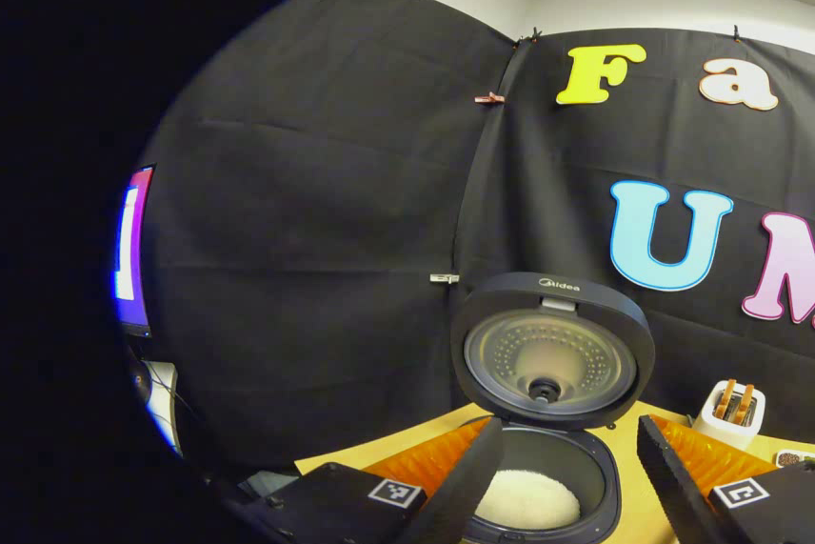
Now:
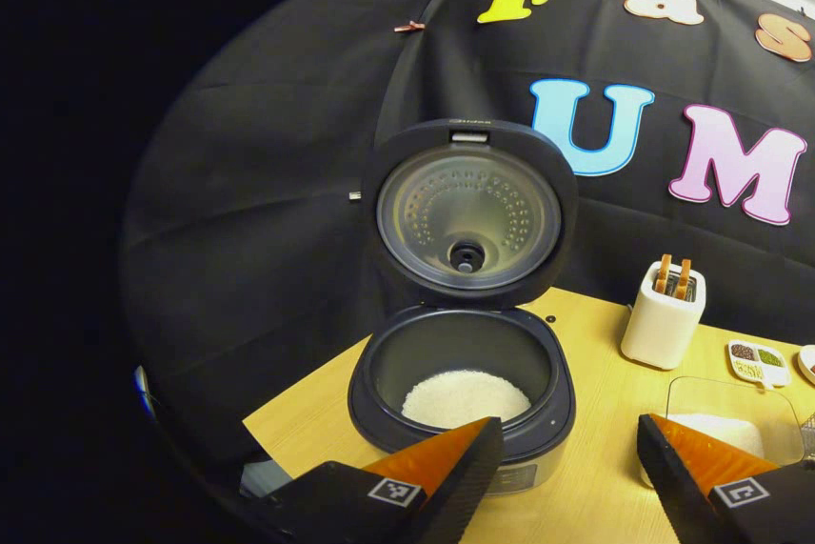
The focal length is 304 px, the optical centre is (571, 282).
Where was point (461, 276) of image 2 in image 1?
[536, 403]
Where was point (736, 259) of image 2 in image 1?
[799, 371]
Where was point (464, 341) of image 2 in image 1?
[530, 454]
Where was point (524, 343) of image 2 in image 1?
[585, 462]
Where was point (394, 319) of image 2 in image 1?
hidden
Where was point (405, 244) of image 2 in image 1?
[487, 373]
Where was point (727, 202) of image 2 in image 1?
[798, 318]
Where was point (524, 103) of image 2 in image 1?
[604, 206]
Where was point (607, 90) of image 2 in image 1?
[687, 196]
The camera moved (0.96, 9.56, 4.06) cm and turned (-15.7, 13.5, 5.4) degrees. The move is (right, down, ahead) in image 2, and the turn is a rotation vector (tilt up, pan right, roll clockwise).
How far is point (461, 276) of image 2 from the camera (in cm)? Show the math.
Same point in image 1: (536, 403)
Lens distortion: too large to triangulate
Estimated depth ≈ 36.0 cm
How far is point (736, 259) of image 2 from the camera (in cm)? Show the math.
Same point in image 1: (799, 371)
Lens distortion: too large to triangulate
Estimated depth ≈ 72.6 cm
